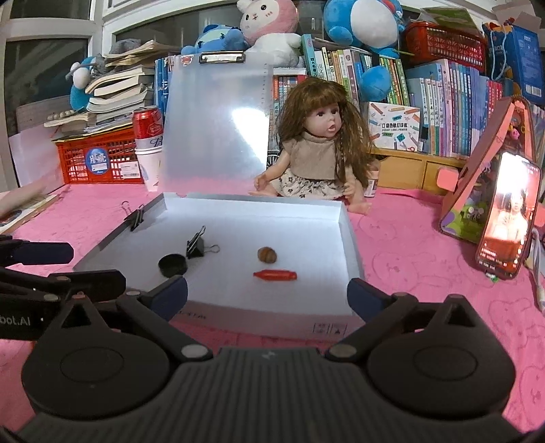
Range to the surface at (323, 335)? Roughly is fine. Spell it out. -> nineteen centimetres
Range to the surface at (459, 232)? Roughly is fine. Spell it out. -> thirty-two centimetres
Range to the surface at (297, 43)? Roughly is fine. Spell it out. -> forty-seven centimetres
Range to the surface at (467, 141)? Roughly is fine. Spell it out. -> forty-five centimetres
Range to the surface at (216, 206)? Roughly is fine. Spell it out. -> forty centimetres
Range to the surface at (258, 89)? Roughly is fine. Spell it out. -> forty-seven centimetres
